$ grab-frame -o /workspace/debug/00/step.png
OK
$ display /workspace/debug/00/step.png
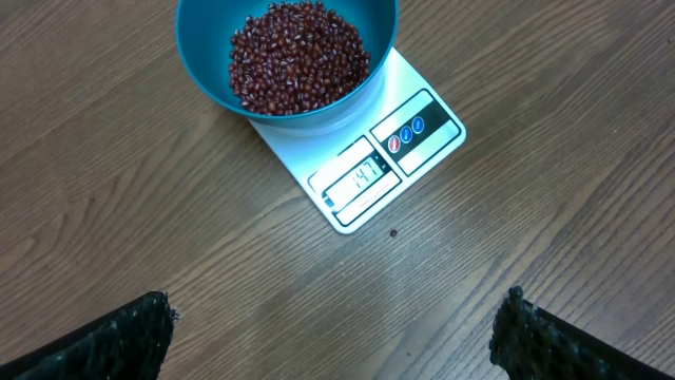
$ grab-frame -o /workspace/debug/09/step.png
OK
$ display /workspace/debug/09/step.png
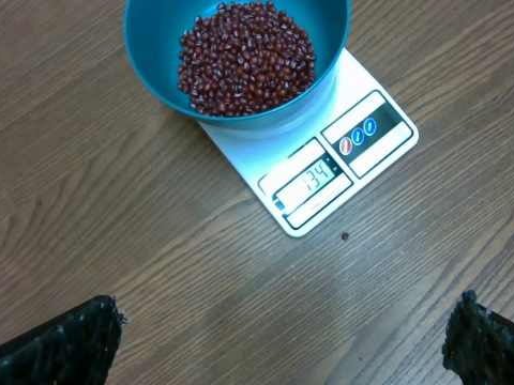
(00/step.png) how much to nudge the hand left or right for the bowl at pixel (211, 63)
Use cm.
10.7 cm to the left, more or less.
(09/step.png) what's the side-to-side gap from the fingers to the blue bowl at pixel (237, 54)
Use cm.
Probably 4.5 cm to the left.
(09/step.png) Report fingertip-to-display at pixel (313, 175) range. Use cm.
22.1 cm.
